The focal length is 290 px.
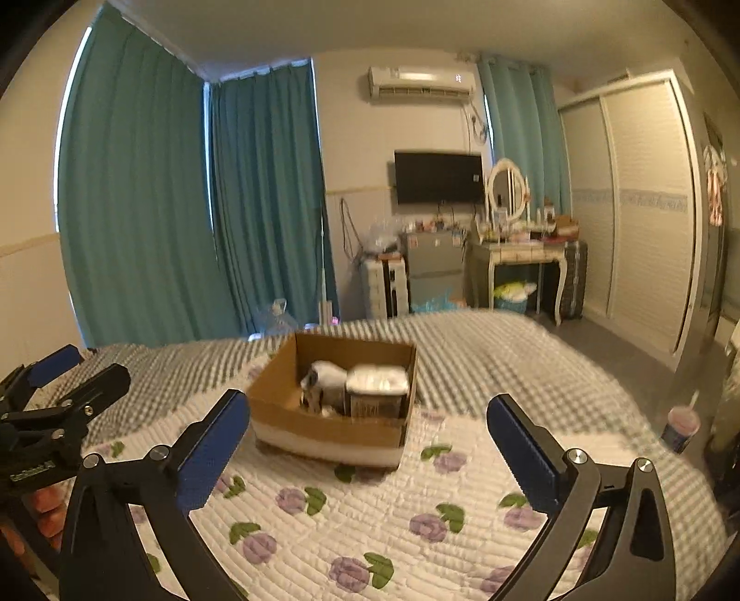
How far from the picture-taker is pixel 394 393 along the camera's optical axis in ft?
1.169

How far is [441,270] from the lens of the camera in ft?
6.451

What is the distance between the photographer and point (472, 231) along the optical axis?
2142 mm

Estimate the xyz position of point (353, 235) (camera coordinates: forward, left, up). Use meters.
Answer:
(2.202, 0.121, 0.592)

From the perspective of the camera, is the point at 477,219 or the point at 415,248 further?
the point at 477,219

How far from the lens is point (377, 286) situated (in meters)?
1.917

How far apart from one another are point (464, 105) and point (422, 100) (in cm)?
38.2

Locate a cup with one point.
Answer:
(680,428)

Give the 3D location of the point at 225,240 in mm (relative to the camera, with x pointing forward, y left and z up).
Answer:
(2093, 1177, 576)

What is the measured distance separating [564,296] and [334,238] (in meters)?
2.002

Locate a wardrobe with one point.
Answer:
[648, 208]

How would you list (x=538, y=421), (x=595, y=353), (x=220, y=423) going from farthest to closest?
(x=595, y=353)
(x=538, y=421)
(x=220, y=423)

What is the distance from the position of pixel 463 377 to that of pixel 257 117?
2452mm

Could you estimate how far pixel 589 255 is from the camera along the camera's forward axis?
78.17 inches

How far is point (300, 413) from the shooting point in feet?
1.068

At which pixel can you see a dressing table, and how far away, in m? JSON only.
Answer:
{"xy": [518, 259], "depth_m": 1.871}

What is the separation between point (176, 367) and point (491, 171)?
243.7 cm

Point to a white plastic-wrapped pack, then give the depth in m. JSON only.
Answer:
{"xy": [377, 384], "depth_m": 0.363}

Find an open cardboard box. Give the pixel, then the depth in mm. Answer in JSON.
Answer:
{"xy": [324, 430], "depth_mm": 330}

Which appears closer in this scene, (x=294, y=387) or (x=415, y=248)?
(x=294, y=387)

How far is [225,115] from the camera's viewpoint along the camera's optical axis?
5.830 feet

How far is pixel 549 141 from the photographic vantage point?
75.26 inches

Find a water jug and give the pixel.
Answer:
[278, 319]
